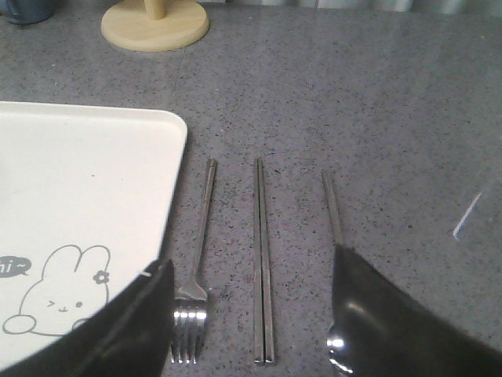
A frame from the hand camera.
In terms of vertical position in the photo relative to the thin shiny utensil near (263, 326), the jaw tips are further up.
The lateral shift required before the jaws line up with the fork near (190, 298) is 5 cm to the left.
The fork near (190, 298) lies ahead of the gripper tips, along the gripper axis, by 14 cm.
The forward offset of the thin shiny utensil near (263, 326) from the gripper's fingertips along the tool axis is 12 cm.
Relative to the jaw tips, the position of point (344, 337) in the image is lower.
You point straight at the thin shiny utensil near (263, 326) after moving 1 cm to the right and 12 cm down.
